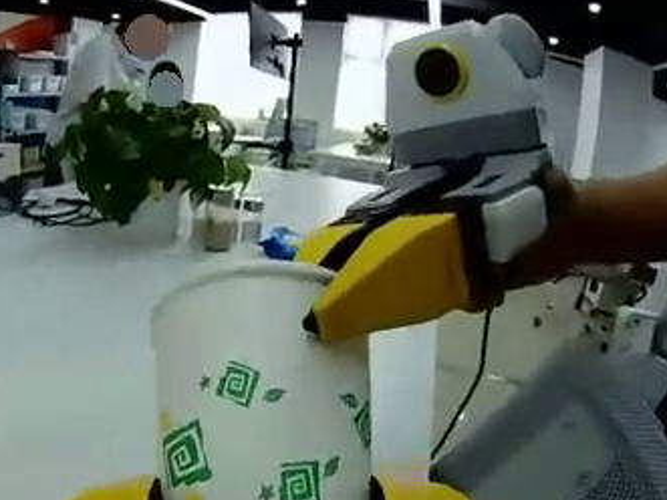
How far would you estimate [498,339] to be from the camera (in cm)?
242.8

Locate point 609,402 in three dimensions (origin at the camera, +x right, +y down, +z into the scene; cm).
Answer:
(20.8, 10.3, 25.0)

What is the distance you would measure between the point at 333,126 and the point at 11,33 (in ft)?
15.619

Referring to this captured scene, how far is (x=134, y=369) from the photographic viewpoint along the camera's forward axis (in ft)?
1.336

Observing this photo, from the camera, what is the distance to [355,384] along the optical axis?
111 millimetres

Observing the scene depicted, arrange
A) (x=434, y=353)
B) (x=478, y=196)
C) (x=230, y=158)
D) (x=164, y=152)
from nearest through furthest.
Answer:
(x=478, y=196) < (x=434, y=353) < (x=164, y=152) < (x=230, y=158)

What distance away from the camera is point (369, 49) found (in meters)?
5.461

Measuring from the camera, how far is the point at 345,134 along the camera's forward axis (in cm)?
571.6

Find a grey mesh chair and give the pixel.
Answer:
(613, 492)

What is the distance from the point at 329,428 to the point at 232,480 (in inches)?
1.05

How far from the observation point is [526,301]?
10.139 ft

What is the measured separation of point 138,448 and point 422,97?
337 mm

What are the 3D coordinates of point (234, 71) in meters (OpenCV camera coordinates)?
(-1.316, -2.559, 5.579)

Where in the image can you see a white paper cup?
[252,434]

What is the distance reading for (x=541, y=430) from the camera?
287 mm

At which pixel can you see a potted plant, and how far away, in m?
(142, 158), 0.678 m

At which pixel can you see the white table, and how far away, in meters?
(9,301), 0.475 meters

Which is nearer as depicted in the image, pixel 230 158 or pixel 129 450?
pixel 129 450

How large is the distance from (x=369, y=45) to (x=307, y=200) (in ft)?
16.095

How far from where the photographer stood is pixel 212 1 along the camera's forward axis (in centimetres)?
541.5

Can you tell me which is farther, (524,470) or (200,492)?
(524,470)
